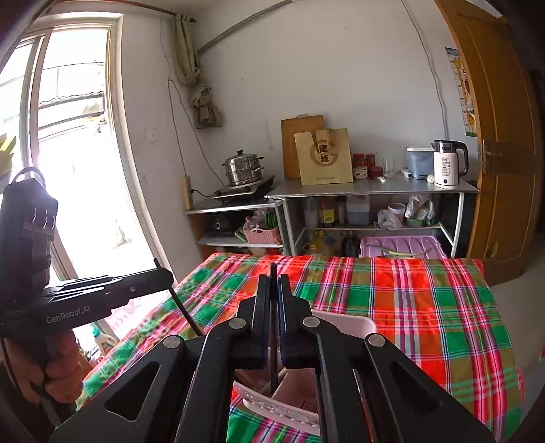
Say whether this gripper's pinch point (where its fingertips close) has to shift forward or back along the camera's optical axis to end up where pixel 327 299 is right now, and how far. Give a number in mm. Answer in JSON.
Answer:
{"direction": "forward", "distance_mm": 257}

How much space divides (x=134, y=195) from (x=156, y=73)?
0.895 m

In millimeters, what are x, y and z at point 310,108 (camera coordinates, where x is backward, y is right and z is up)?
(-1271, 277, 833)

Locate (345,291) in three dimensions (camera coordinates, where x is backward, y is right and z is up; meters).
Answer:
(-0.393, 0.152, -0.128)

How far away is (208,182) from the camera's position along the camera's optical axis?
1598mm

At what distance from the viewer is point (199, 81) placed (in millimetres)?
1340

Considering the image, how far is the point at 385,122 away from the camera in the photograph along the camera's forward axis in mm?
1106

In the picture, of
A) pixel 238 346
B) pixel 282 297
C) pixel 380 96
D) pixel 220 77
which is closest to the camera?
pixel 238 346

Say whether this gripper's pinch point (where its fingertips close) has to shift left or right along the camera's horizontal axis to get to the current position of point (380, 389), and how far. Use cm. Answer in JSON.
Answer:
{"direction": "right", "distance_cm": 3.3}

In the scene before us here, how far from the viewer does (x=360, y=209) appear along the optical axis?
1.287m

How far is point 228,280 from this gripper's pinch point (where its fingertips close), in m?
0.411

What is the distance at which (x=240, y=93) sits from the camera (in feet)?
4.521

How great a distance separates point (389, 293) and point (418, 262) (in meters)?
0.143

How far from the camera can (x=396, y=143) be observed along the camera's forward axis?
3.707 feet

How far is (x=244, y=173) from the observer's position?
1.312 m

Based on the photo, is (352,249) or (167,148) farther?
(352,249)

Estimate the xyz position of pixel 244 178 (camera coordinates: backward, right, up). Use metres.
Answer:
(-1.323, -0.167, 0.322)

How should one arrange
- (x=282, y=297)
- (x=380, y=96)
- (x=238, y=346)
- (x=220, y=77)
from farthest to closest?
(x=220, y=77)
(x=380, y=96)
(x=282, y=297)
(x=238, y=346)

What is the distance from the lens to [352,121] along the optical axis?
1201 mm

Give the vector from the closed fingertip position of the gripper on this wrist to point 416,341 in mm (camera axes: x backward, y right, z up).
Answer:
(-107, 230, -143)

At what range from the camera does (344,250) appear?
4.884ft

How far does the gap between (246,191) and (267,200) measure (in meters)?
0.148

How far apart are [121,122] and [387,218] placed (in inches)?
72.18

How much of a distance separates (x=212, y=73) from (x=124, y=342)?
1.866 meters

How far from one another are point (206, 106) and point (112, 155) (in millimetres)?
830

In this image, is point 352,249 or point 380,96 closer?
point 380,96
